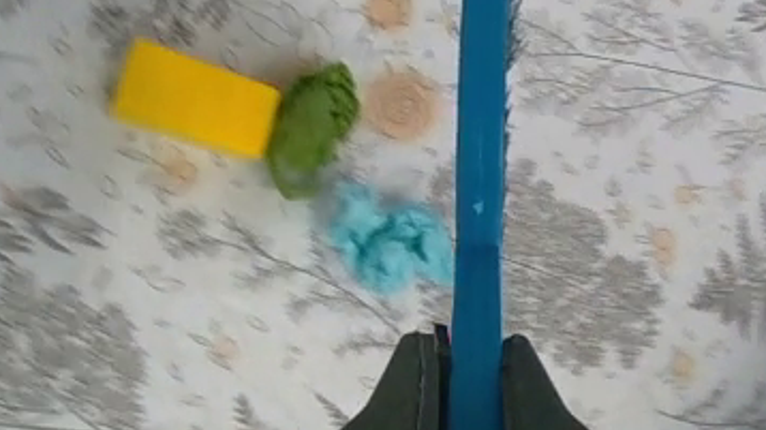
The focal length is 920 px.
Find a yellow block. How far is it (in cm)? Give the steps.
Location: (187, 99)
Endpoints: (123, 76), (269, 125)
Apparent size = sqrt((269 - 123)^2 + (125 - 76)^2) = 154 px
Real size ≈ 4.9 cm
Distance = focal length * real size / apparent size = 920 * 4.9 / 154 = 29.3 cm
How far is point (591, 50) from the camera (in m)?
0.41
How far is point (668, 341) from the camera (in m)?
0.43
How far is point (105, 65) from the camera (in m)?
0.32
